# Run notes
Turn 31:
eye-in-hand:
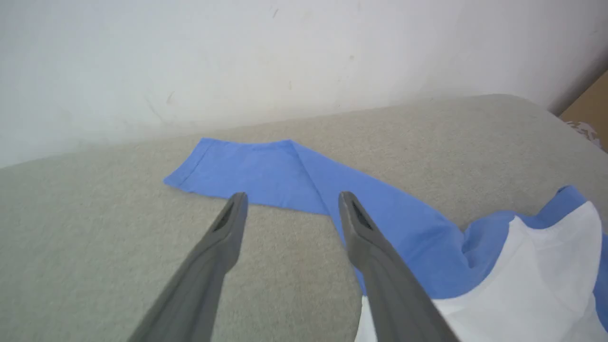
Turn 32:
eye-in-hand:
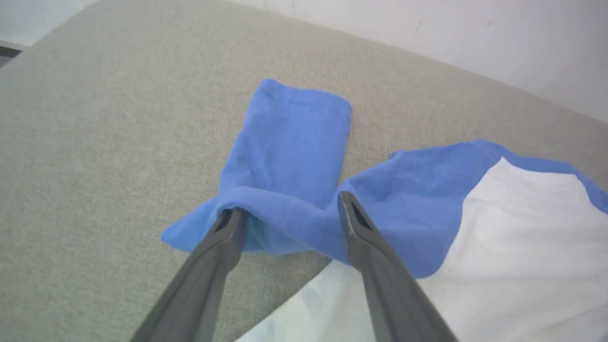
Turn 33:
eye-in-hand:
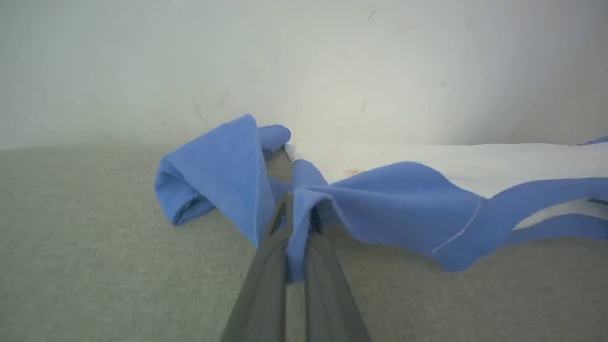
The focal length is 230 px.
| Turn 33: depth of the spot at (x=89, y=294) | 14.0 centimetres |
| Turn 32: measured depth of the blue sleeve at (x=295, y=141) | 22.0 centimetres |
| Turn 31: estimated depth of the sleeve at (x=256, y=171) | 30.9 centimetres |
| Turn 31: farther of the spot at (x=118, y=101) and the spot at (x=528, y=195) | The spot at (x=118, y=101) |
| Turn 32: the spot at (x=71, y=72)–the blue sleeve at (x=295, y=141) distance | 25.6 centimetres |
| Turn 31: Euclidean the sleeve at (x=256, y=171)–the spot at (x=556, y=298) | 34.8 centimetres |
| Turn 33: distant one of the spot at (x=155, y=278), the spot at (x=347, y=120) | The spot at (x=347, y=120) |
